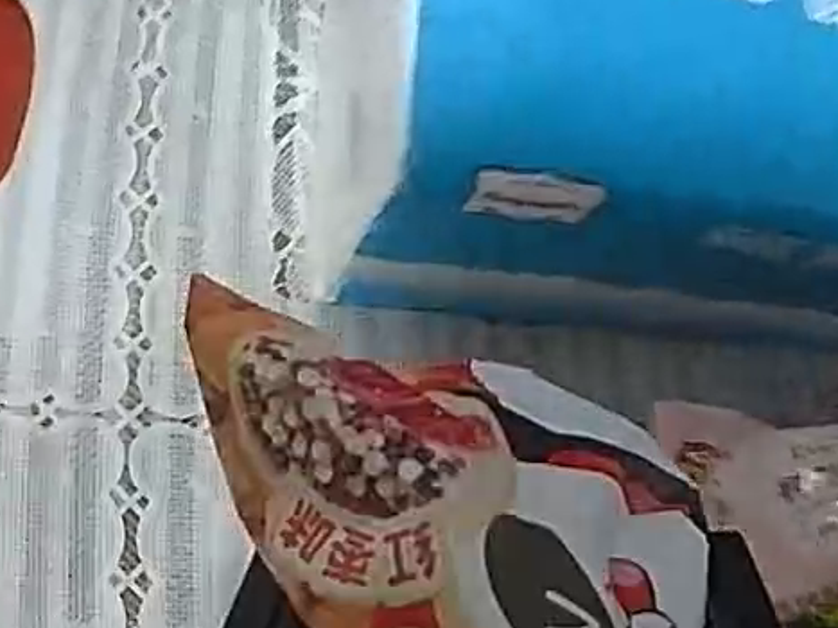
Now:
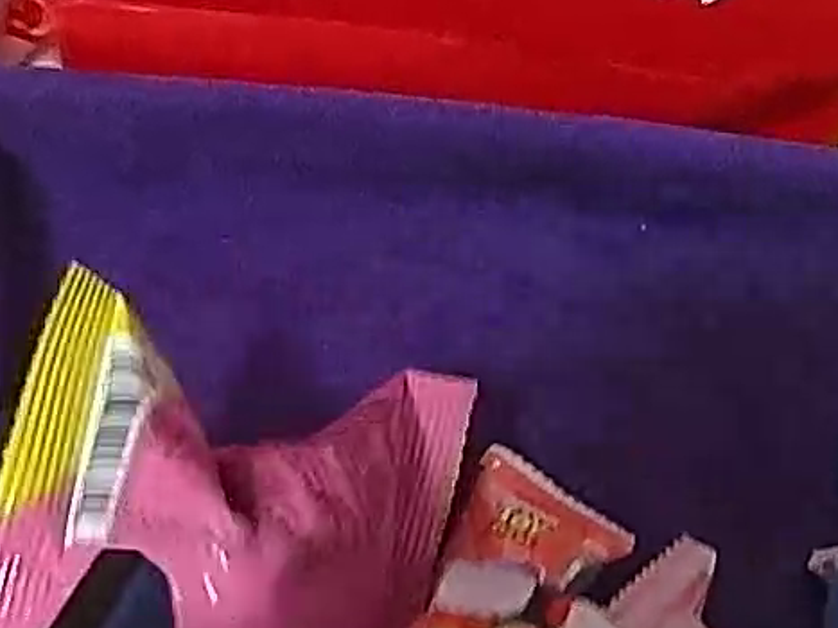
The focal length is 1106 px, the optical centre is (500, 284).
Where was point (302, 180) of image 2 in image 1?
out of view
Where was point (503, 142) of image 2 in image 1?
out of view
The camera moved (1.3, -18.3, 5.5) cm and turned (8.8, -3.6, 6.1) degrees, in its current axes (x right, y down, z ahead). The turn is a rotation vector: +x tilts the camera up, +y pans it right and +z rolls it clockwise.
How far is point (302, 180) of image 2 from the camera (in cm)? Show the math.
Match in image 1: out of view, so can't triangulate
Estimated depth ≈ 27.1 cm
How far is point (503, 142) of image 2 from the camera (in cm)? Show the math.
Match in image 1: out of view, so can't triangulate
Estimated depth ≈ 27.4 cm
